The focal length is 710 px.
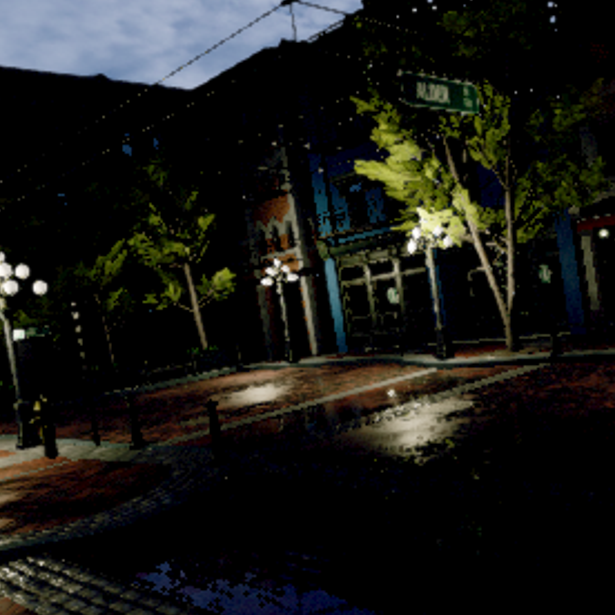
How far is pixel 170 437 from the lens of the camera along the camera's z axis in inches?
534

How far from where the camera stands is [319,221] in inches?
1060

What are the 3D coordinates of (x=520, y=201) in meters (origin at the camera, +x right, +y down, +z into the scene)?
(5.50, -2.72, 17.63)

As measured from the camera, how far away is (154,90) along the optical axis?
36.4 metres

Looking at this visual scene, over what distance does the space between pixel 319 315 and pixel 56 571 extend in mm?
22397

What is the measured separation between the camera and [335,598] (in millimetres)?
4764

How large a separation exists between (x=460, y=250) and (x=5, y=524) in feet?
53.3

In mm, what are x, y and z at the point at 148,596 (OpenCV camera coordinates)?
(-1131, 2150, 5565)

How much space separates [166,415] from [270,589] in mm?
12433

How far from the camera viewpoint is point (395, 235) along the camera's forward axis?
77.6 feet

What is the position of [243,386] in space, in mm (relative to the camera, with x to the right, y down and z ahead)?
(-1663, 2296, 21256)

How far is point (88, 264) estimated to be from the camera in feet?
88.7

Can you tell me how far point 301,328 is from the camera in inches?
1161

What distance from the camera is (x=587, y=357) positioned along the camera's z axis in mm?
13914

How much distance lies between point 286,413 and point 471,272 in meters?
11.1

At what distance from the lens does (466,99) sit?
424 inches

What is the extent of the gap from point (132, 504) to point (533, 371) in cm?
862

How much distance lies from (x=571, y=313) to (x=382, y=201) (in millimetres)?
8326
